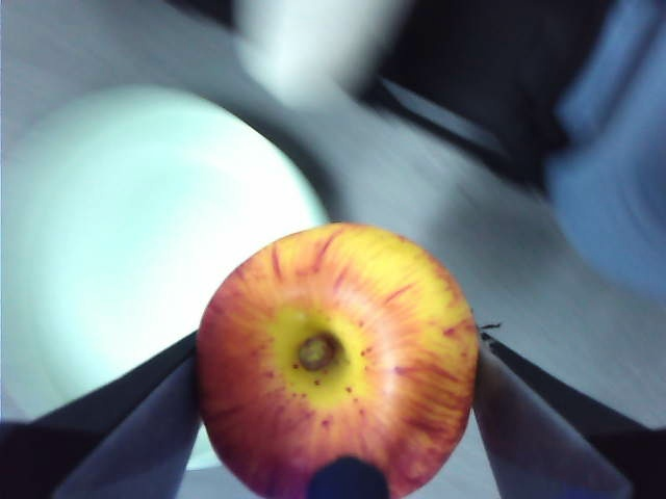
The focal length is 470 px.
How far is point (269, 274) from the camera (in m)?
0.109
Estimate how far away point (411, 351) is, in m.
0.100
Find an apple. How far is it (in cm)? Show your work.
Pixel: (338, 338)
Endpoints: (197, 361), (475, 359)
Apparent span = sqrt((475 - 197)^2 + (361 - 359)^2) = 278 px
Actual span: about 6.4 cm
Depth = focal length * actual span / apparent span = 470 * 6.4 / 278 = 10.8 cm
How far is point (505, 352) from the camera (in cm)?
11.5
